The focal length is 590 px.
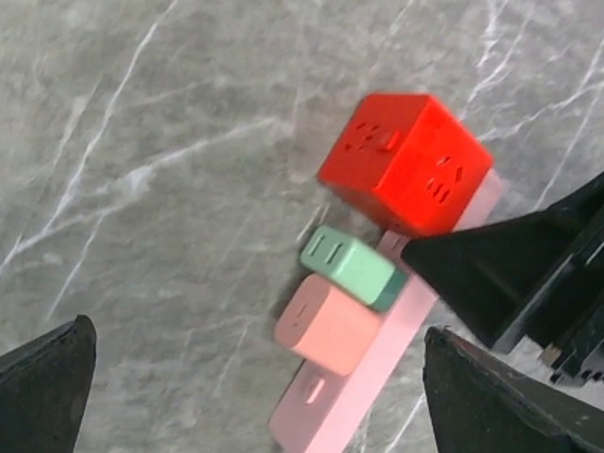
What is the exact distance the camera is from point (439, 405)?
0.433 ft

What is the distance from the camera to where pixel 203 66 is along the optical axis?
30.0 centimetres

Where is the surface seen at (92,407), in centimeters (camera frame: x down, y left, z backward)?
(9.4, 11.0, -29.7)

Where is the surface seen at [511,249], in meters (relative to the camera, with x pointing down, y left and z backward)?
(0.011, -0.095, -0.268)

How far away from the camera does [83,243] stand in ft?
0.93

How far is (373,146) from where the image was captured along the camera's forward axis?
0.31m

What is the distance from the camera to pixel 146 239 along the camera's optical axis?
298 mm

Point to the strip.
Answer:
[351, 384]

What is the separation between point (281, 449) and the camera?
1.189 feet

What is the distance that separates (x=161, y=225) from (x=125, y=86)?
7.0 centimetres

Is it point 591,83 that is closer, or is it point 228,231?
point 228,231

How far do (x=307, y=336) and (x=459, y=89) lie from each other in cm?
19.4

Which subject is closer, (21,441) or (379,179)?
(21,441)

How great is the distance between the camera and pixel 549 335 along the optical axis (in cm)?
26.4

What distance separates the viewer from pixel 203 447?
33.4 centimetres

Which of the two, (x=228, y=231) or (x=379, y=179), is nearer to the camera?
(x=379, y=179)

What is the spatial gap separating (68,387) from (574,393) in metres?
0.50

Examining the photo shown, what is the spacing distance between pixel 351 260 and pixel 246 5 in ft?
0.46
